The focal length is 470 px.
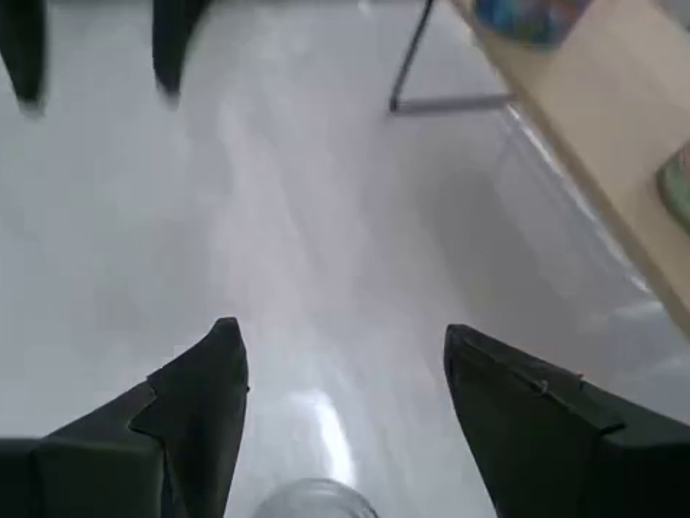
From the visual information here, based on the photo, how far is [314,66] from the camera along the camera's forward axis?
541mm

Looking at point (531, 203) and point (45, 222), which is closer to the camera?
point (45, 222)

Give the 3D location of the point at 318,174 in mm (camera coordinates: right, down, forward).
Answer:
(-27, -81, 453)

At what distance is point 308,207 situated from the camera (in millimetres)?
428

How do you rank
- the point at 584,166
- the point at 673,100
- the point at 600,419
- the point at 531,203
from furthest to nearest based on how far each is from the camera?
the point at 531,203 → the point at 673,100 → the point at 584,166 → the point at 600,419

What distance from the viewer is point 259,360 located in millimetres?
341

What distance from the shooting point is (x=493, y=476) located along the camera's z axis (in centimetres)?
8.6

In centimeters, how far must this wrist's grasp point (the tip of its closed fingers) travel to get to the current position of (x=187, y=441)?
5.2

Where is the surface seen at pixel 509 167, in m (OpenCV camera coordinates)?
(0.175, -0.098, 0.515)

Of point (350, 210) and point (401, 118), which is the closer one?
point (350, 210)

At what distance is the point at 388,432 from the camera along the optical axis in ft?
1.097

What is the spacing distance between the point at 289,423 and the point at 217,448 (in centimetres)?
25.7

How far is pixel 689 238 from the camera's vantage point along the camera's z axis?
286 millimetres

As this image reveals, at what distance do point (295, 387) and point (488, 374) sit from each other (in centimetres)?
26.8

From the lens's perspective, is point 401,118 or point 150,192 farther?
point 401,118

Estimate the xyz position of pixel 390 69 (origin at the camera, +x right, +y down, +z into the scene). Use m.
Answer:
(0.053, -0.227, 0.567)

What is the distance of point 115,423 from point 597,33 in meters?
0.456

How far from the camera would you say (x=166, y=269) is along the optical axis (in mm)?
364

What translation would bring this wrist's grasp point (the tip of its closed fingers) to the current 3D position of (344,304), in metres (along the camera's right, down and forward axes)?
(-0.003, 0.018, 0.273)

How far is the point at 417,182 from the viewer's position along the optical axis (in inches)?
18.71

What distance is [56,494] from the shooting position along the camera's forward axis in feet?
0.116

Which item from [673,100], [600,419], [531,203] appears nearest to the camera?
[600,419]

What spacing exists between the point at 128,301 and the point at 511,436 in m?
0.327

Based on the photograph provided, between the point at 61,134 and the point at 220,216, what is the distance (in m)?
0.176

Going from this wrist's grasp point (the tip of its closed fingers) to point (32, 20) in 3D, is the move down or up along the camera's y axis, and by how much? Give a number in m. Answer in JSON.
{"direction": "up", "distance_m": 0.136}

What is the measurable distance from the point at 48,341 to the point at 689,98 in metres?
0.502

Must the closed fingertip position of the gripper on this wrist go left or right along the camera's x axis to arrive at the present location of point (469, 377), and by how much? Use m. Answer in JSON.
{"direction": "right", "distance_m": 0.023}
